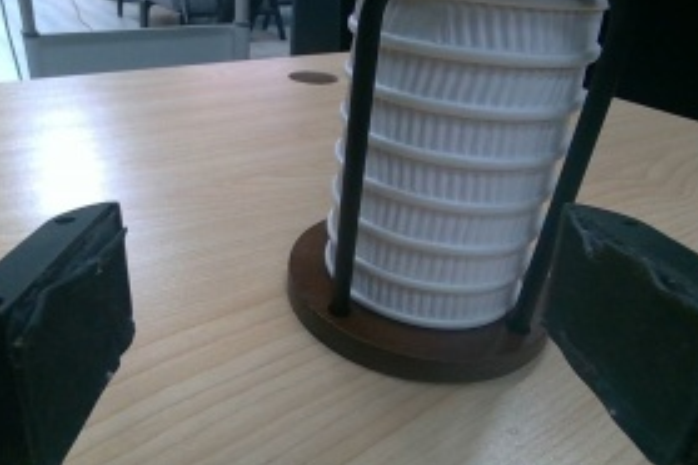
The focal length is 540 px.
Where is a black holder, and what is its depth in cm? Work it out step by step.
Pixel: (416, 353)
Endpoints: (348, 125), (577, 190)
Span in the image = sqrt((577 - 348)**2 + (190 - 125)**2) = 238 px
Actual span ~ 7.2 cm
Distance = focal length * actual span / span in the image = 540 * 7.2 / 238 = 16.3 cm
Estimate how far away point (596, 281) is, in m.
0.092
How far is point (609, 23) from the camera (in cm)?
14.1
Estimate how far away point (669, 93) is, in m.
0.621
